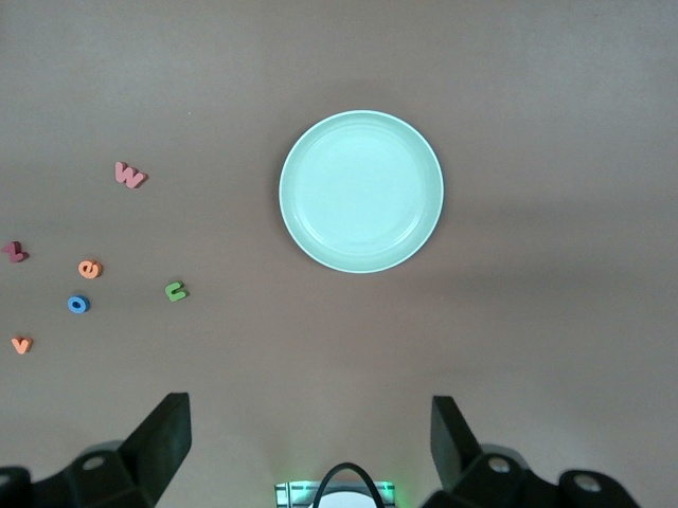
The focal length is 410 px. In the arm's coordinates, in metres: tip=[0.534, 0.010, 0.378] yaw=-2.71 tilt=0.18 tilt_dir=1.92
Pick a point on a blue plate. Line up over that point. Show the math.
Blue plate: at (361, 179)
Where the gripper would land: (334, 217)
Offset right in the picture ≈ 0.034 m
Offset up in the picture ≈ 0.048 m
Picture right, in the arm's axes = (cos(yaw), sin(yaw)) = (cos(-2.71), sin(-2.71)) = (-0.908, -0.418)
Picture up, in the arm's axes = (-sin(yaw), cos(yaw)) = (0.418, -0.908)
Move = offset right × picture right + offset up × picture up = 0.034 × (-0.908, -0.418) + 0.048 × (0.418, -0.908) = (-0.011, -0.058) m
Target = tip + move = (0.534, 0.010) + (-0.011, -0.058) = (0.523, -0.048) m
Length of the move = √((-0.011)² + (-0.058)²) = 0.059 m
Lined up before moving (within 0.02 m)? 0.059 ≥ 0.02, so no
